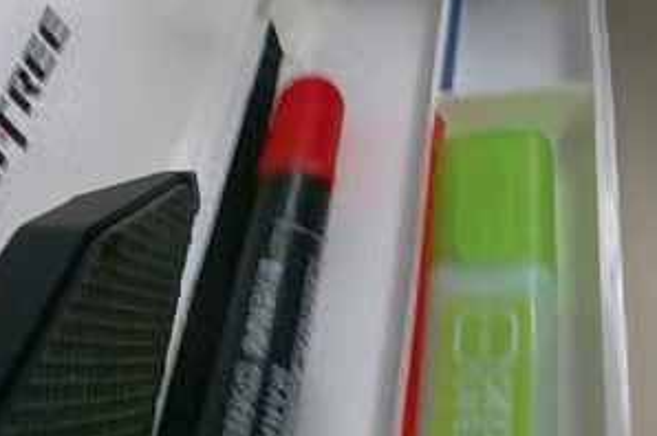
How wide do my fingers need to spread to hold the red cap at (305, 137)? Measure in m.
About 0.015 m.
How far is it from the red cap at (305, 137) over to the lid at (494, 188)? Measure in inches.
About 1.7 in.
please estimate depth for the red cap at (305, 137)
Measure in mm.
About 194 mm.
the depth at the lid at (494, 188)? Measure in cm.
About 18.3 cm.
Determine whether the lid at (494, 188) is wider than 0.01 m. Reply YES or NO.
YES.
